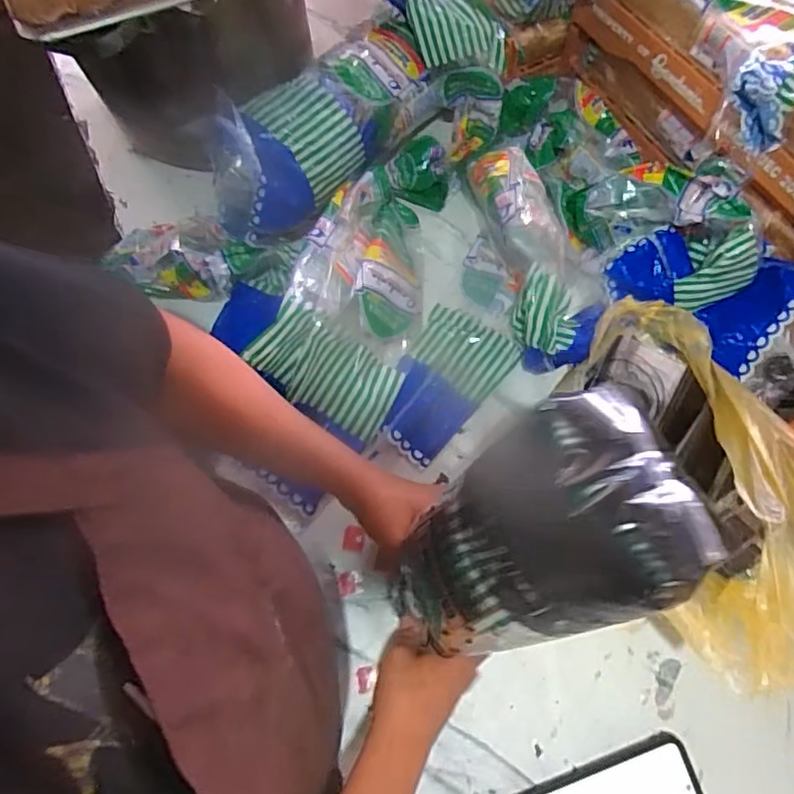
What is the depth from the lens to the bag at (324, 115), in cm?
67.5
